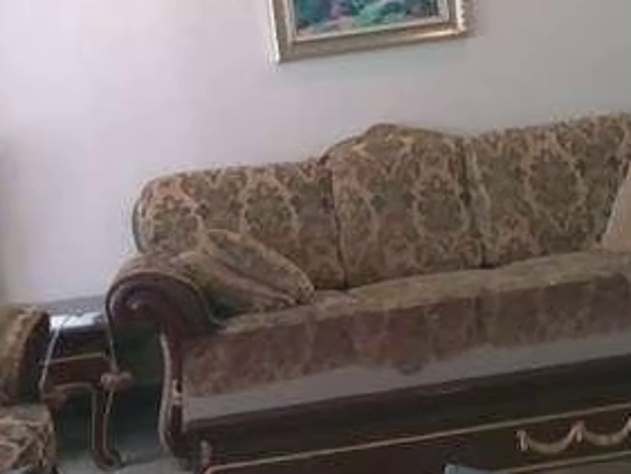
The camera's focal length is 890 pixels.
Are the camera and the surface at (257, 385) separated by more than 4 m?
No.
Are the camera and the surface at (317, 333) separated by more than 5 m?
No.
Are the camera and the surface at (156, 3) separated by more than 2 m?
Yes.
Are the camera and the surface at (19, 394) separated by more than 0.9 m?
Yes.
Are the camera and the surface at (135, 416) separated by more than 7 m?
No.
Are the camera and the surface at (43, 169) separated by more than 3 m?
Yes.
